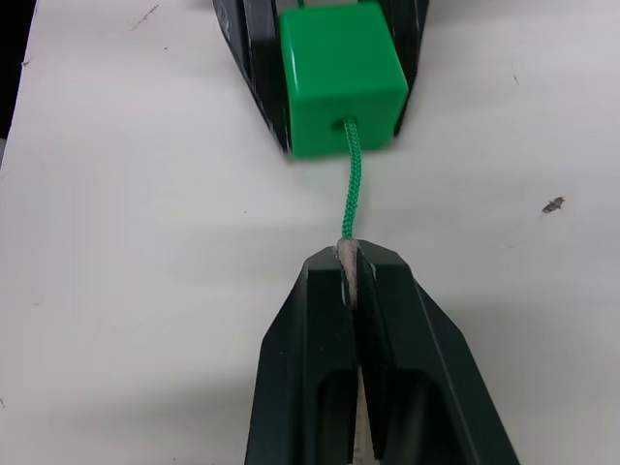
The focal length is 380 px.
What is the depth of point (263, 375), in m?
0.062
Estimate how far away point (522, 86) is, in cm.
12.3
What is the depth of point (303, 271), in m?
0.077
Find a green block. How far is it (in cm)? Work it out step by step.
Location: (343, 70)
Endpoints: (287, 84), (403, 72)
Size in the image = sqrt((403 - 287)^2 + (84 - 72)^2) = 117 px
True size: about 2.9 cm
Distance = focal length * true size / size in the image = 380 * 2.9 / 117 = 9.4 cm
